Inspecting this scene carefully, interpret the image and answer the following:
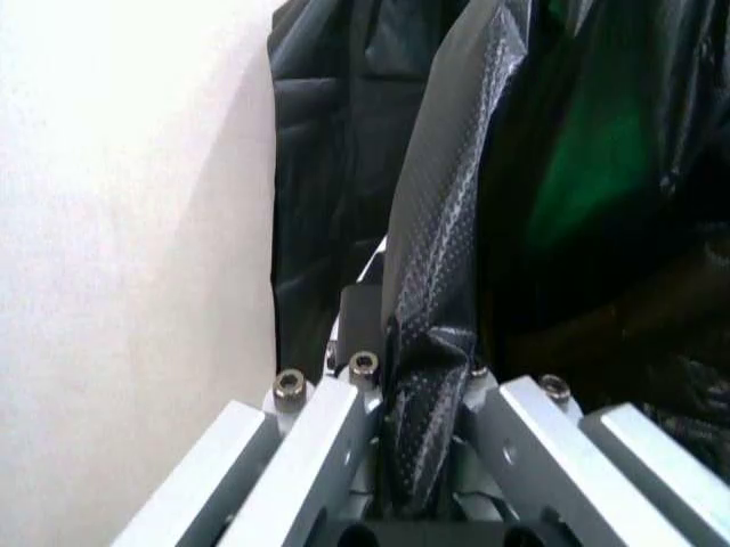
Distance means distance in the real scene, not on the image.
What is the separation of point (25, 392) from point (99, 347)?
0.066 metres

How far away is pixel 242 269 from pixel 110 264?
0.114 meters

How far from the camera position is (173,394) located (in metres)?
0.381

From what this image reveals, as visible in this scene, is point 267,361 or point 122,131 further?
point 267,361

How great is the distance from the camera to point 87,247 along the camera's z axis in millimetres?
318

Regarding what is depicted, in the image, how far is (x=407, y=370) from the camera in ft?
0.289

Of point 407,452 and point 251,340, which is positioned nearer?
point 407,452

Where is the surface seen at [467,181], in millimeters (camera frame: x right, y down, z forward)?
(26, -17, 91)

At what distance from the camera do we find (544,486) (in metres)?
0.067

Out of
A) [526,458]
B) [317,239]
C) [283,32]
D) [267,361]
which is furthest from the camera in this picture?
[267,361]

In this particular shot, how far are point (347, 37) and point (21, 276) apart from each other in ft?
1.013

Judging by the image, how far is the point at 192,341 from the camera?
373mm

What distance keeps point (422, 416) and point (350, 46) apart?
0.276 m

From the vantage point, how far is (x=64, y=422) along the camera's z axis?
350mm

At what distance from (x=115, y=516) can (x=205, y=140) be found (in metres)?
0.319

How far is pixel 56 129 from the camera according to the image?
11.19 inches

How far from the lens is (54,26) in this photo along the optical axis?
0.266 meters

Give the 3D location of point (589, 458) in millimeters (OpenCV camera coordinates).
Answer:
(39, 24, 63)

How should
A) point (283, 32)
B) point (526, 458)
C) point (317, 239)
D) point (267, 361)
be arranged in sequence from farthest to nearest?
point (267, 361) → point (317, 239) → point (283, 32) → point (526, 458)

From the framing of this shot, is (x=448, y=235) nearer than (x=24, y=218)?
Yes

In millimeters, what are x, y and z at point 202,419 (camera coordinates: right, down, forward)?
(-173, 117, 399)

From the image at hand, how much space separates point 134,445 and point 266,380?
0.462 ft

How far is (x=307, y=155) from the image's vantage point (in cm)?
29.5
